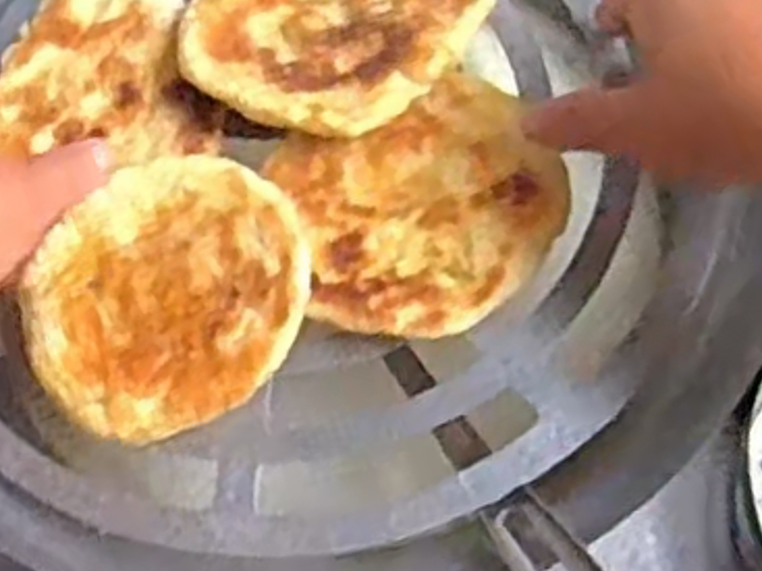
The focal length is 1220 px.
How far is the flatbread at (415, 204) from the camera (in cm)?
45.1
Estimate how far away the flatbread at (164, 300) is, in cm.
43.8
